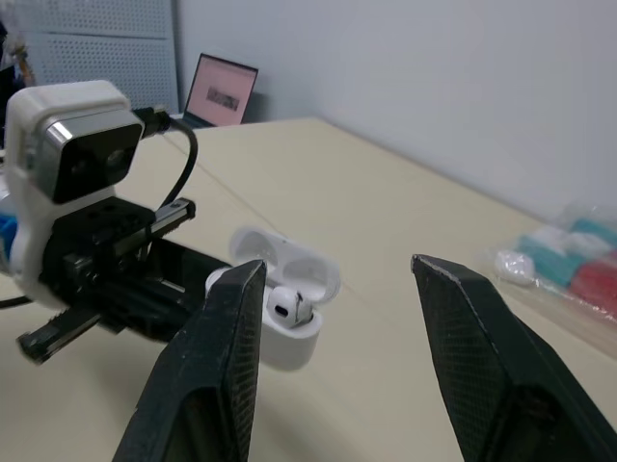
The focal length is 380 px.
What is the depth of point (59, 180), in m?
0.149
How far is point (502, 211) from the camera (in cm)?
64.3
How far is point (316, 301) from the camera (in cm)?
14.4
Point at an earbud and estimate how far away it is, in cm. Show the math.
Pixel: (287, 308)
Endpoints: (271, 292), (303, 323)
Span in the image = sqrt((303 - 271)^2 + (323 - 292)^2) = 45 px
Actual span: about 1.7 cm
Distance from the camera = focal length * actual span / span in the image = 380 * 1.7 / 45 = 14.4 cm
